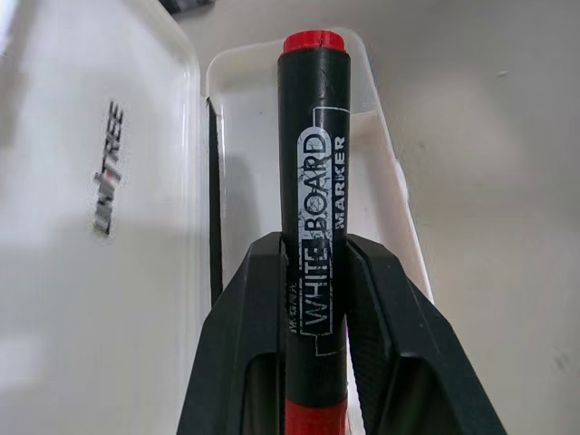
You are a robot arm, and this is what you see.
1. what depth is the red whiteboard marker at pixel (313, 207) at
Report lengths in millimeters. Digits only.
88
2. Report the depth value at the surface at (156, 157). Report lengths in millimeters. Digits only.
175
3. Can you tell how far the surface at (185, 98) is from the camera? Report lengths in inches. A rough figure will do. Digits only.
8
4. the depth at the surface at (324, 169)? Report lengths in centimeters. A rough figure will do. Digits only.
9
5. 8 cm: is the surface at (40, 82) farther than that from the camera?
Yes.
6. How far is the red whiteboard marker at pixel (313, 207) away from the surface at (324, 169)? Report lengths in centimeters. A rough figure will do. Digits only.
1
